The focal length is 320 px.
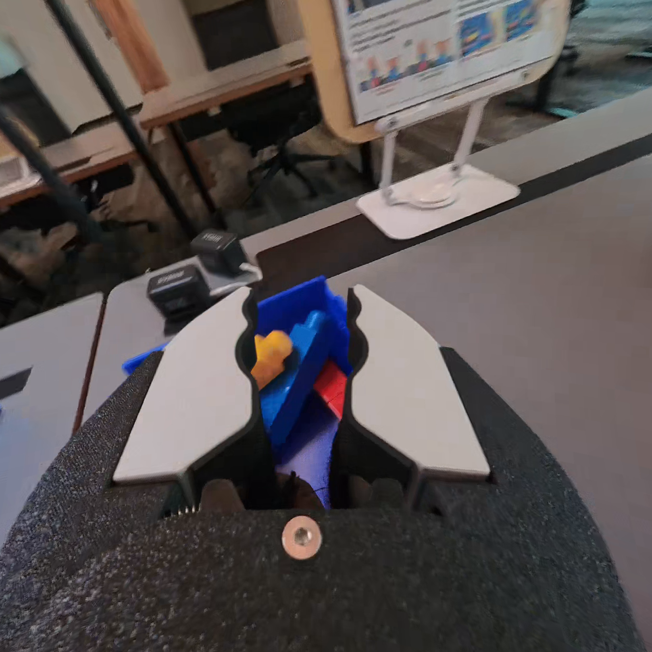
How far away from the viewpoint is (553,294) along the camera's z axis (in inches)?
15.52

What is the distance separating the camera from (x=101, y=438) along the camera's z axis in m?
0.067

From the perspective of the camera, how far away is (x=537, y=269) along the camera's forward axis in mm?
423

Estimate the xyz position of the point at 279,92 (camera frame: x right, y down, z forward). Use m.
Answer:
(-0.229, -1.100, 1.461)

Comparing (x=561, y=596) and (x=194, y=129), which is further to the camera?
(x=194, y=129)

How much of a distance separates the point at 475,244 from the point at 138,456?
1.634 feet

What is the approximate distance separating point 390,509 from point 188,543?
33mm

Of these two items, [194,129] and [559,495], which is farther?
[194,129]

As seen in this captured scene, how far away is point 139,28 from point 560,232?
98.78 inches

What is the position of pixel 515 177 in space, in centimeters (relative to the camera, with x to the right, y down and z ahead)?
(31.5, -25.4, 56.5)

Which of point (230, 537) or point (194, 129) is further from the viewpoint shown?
point (194, 129)

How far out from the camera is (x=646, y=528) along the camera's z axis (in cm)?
25.0

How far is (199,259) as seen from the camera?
0.524m

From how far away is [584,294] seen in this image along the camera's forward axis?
387 mm

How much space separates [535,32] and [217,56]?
6.877 ft

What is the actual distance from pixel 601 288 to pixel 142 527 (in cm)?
48.1

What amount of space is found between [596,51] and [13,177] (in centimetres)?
427.5

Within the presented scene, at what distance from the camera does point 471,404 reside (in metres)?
0.080

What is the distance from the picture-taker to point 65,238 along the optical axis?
241.6 cm

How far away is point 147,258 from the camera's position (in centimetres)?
197.4

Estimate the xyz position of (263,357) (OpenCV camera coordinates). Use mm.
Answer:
(-58, 27, 291)
